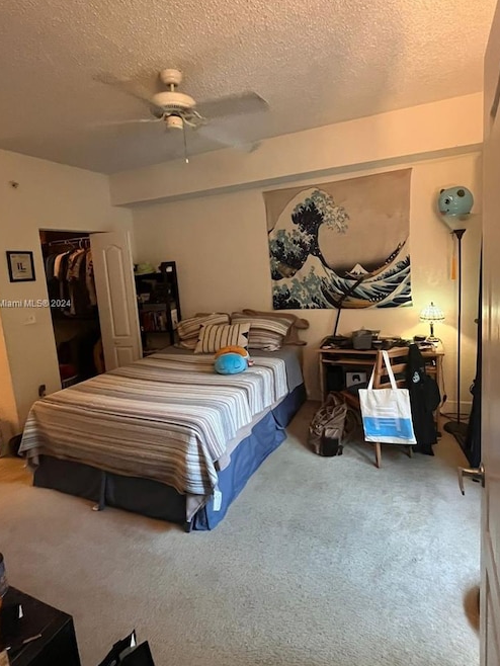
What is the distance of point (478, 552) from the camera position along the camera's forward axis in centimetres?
198

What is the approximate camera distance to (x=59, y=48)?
1.90 meters

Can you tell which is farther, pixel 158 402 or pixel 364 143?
pixel 364 143

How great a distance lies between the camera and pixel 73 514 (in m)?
2.60

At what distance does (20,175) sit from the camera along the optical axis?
3476 millimetres

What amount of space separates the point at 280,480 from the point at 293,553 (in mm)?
680

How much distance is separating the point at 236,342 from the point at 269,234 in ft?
3.94

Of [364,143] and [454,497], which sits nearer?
[454,497]

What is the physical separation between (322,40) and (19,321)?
3.30 meters

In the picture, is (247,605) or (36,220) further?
(36,220)

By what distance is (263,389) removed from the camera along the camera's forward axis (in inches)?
119

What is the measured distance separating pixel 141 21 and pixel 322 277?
2.60 metres

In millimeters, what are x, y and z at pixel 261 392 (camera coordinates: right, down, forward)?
(96, 443, 2977)

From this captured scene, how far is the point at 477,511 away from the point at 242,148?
11.2 feet

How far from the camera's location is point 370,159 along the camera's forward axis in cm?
314

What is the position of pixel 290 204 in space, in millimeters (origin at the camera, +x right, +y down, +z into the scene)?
(425, -1326, 3786)

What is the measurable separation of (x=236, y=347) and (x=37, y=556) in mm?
1883

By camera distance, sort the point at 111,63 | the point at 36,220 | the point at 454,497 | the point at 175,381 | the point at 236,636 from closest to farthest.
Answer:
the point at 236,636 → the point at 111,63 → the point at 454,497 → the point at 175,381 → the point at 36,220

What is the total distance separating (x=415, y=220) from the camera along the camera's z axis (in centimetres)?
335

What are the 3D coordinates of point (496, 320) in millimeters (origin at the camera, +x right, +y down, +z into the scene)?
(517, -29, 777)

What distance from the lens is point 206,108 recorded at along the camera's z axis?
2.59 metres

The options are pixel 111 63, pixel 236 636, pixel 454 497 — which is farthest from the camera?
pixel 454 497

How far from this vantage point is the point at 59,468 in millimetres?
2825
